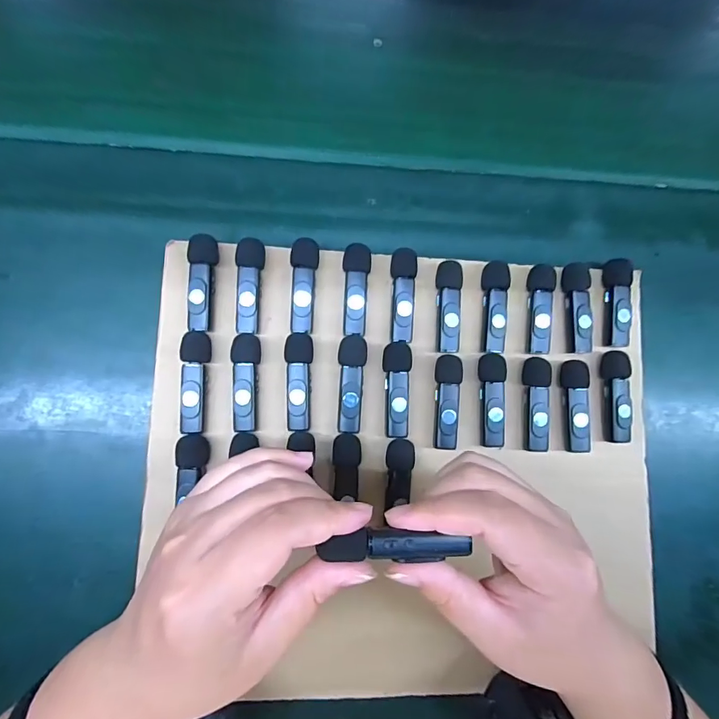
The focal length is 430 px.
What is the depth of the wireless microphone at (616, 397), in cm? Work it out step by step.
Edge pixels: (614, 350), (617, 443)
Physical size parallel to the image plane ≈ 6.8 cm
Size in pixels = √((617 - 614)² + (443 - 350)²) = 93 px
Depth = focal length × physical size / size in pixels = 430 × 6.8 / 93 = 31.4 cm
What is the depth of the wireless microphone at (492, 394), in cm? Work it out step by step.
Edge pixels: (492, 352), (492, 447)
Physical size parallel to the image plane ≈ 6.7 cm
Size in pixels = 447 - 352 = 95 px
Depth = focal length × physical size / size in pixels = 430 × 6.7 / 95 = 30.3 cm
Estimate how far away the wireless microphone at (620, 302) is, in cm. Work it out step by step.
Edge pixels: (617, 258), (617, 347)
Physical size parallel to the image plane ≈ 6.6 cm
Size in pixels = 347 - 258 = 89 px
Depth = focal length × physical size / size in pixels = 430 × 6.6 / 89 = 31.9 cm
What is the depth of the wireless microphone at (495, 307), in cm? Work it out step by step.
Edge pixels: (495, 261), (495, 352)
Physical size parallel to the image plane ≈ 6.6 cm
Size in pixels = 352 - 261 = 91 px
Depth = focal length × physical size / size in pixels = 430 × 6.6 / 91 = 31.2 cm
